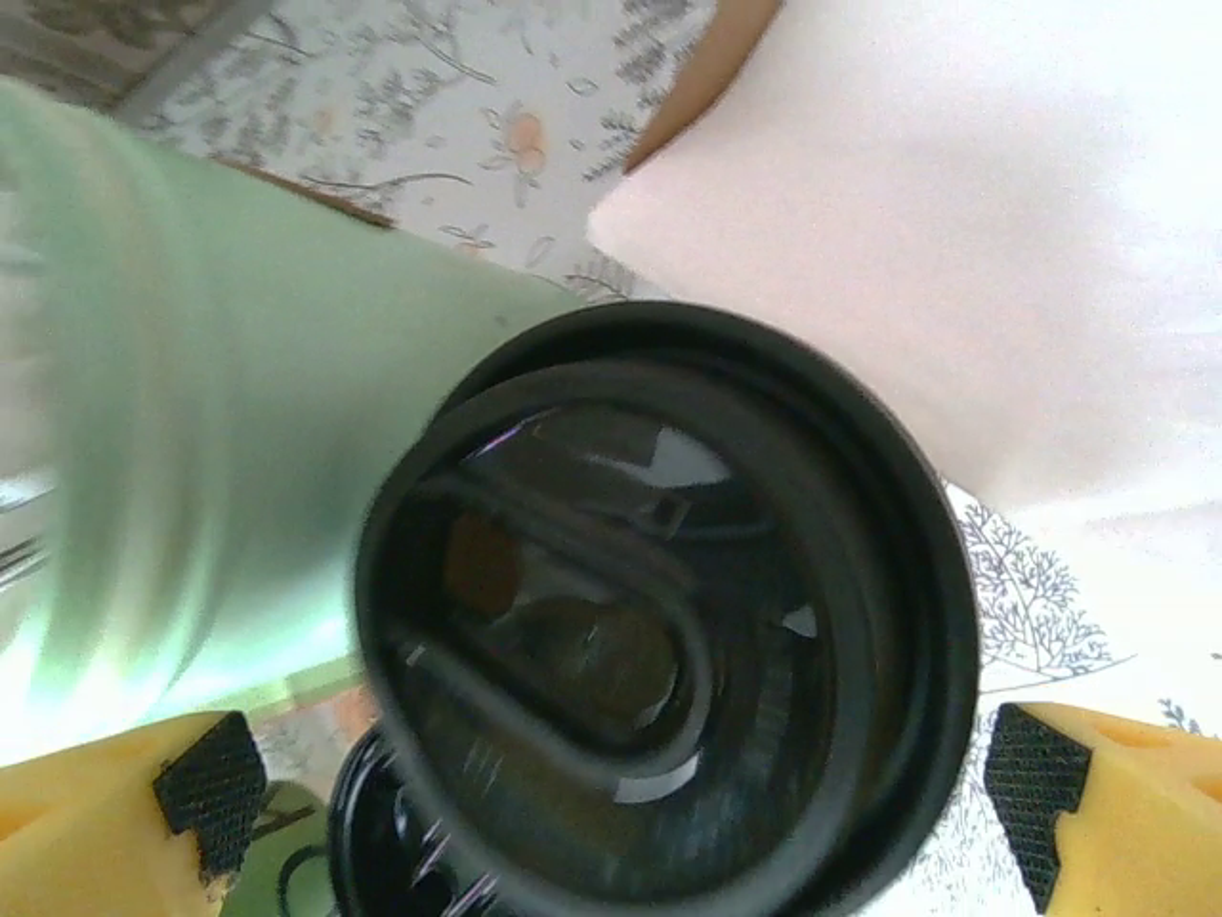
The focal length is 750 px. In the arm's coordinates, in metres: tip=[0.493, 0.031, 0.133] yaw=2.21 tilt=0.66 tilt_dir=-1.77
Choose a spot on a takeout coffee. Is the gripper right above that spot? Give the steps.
Takeout coffee: pixel (669, 633)
Where the gripper would land: (626, 742)
Error right in the image ≈ 0.008 m
Error up in the image ≈ 0.015 m
Image right, in the arm's axes = (cos(yaw), sin(yaw)) = (cos(2.21), sin(2.21)) = (-0.597, 0.803)
Image up, in the arm's axes = (-sin(yaw), cos(yaw)) = (-0.803, -0.597)
Move = error right * image right + error up * image up = 0.008 * (-0.597, 0.803) + 0.015 * (-0.803, -0.597) = (-0.017, -0.003) m
Target = tip + move = (0.493, 0.031) + (-0.017, -0.003) = (0.476, 0.028) m
Distance to move = sqrt((-0.017)^2 + (-0.003)^2) = 0.017 m
Lined up (within 0.02 m)? 0.017 < 0.02, so yes
